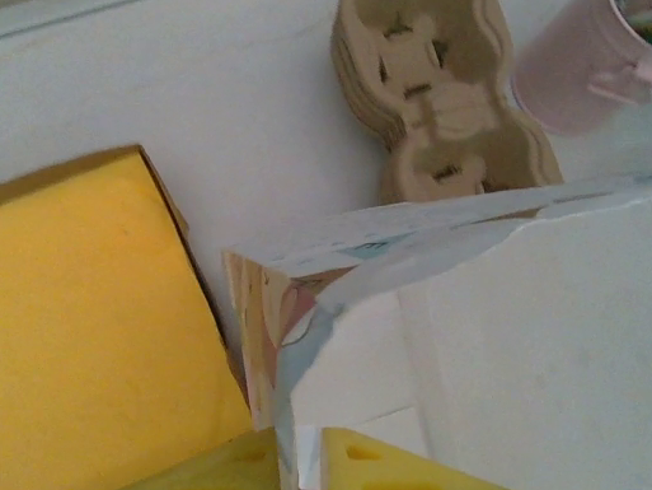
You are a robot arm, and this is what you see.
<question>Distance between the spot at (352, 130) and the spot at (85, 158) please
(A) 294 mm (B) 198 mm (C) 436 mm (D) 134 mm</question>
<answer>(B)</answer>
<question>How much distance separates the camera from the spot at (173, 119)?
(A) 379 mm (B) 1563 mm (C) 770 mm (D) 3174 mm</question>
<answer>(A)</answer>
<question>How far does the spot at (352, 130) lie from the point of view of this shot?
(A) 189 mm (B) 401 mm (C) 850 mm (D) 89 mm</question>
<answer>(B)</answer>
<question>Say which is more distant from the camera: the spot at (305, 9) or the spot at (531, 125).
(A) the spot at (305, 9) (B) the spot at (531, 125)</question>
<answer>(A)</answer>
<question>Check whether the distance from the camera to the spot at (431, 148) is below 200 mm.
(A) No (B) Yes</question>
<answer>(A)</answer>
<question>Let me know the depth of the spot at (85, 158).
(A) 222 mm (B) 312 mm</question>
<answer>(B)</answer>
